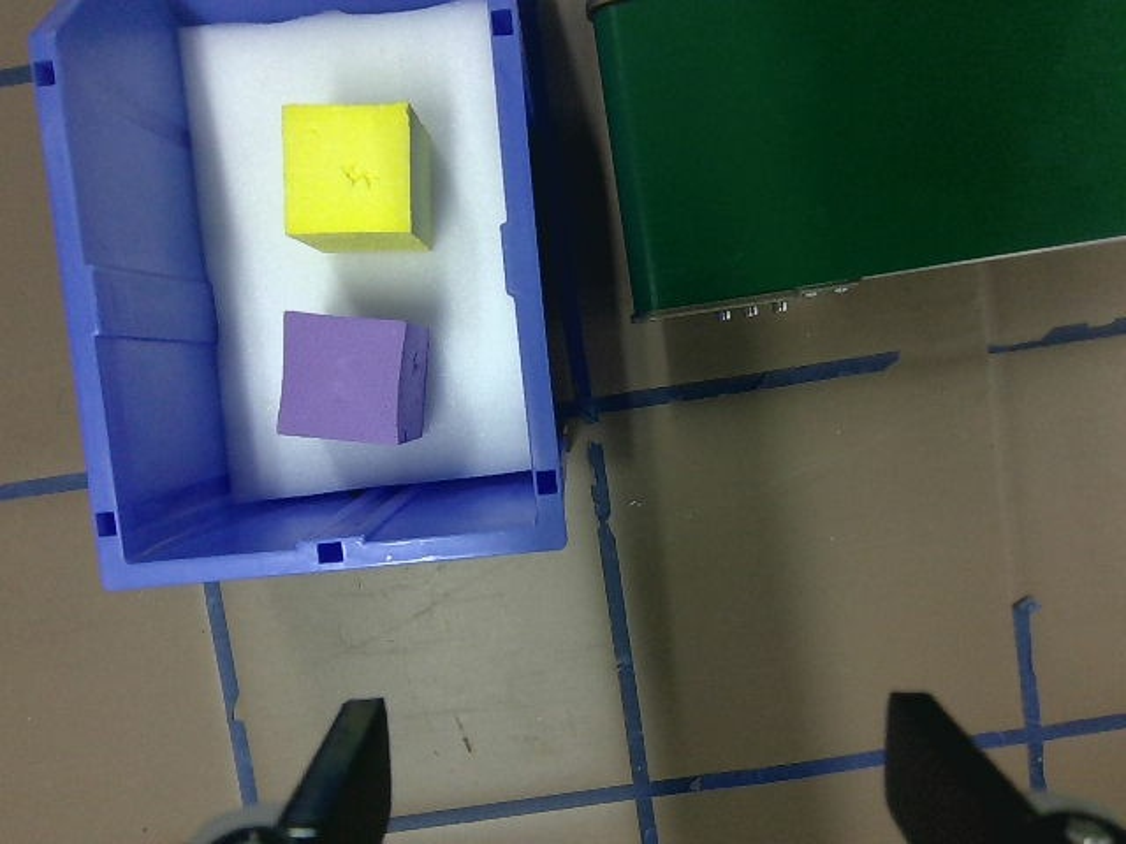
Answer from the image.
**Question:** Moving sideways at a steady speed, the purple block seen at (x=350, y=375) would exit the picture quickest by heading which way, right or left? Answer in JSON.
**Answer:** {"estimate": "left"}

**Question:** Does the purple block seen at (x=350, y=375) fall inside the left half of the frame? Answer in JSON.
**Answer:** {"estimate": "yes"}

